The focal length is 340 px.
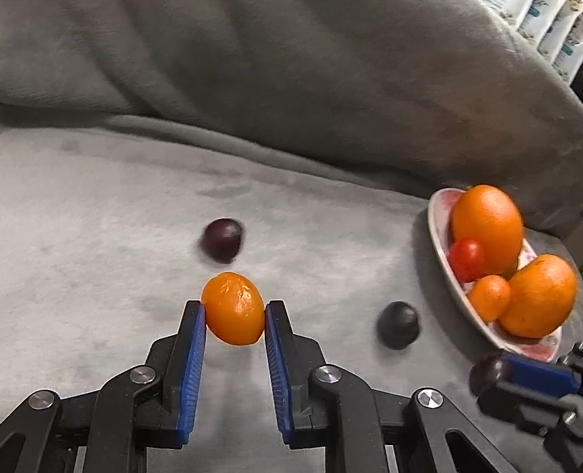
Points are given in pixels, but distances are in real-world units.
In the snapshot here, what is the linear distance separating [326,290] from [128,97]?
192mm

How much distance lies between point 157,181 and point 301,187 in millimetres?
106

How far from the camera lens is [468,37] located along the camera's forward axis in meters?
0.195

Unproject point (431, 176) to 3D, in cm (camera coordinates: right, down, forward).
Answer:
(13.7, -5.6, 30.2)

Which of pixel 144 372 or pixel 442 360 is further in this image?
pixel 442 360

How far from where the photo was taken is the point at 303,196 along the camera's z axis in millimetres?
246

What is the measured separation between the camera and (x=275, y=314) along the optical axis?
114mm

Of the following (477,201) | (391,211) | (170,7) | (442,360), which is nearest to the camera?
(170,7)

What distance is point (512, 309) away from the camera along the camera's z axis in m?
0.215

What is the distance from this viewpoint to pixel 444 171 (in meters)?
0.297

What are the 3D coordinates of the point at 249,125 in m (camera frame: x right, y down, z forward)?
(-0.031, -0.085, 0.247)

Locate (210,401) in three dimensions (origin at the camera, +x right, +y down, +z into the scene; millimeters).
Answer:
(-33, 74, 133)

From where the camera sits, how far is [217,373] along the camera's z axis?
5.60 inches

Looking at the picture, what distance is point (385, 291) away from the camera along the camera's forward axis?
216mm

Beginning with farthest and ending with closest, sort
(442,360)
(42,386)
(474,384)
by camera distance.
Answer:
(442,360) → (474,384) → (42,386)

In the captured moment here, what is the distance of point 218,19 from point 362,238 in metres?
0.178

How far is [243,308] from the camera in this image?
0.118m

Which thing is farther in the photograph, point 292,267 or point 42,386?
point 292,267

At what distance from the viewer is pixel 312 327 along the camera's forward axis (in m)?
0.178

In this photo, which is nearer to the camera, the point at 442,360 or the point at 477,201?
the point at 442,360

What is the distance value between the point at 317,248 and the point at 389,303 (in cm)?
6.0

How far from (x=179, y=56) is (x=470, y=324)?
28.3 centimetres

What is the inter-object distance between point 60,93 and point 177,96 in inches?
3.42
